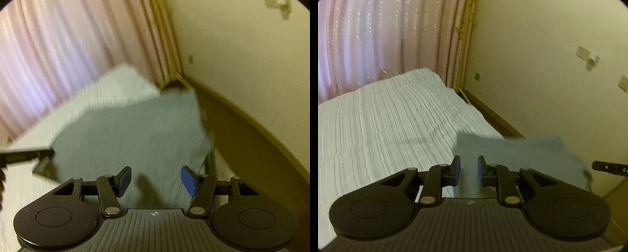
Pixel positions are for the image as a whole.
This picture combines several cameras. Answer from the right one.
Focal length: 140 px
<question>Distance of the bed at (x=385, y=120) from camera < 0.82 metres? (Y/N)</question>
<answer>Y</answer>
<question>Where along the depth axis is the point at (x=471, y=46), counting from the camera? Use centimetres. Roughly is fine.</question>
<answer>It's about 153 centimetres away.</answer>
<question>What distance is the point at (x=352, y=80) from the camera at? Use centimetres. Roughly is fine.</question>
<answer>81 centimetres, roughly.</answer>
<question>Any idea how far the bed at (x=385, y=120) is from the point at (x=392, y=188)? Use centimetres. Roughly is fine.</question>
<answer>Somewhere around 44 centimetres.</answer>
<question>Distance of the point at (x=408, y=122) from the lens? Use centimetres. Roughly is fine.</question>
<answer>Estimated at 43 centimetres.</answer>
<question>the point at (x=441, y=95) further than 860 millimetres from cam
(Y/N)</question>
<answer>N</answer>
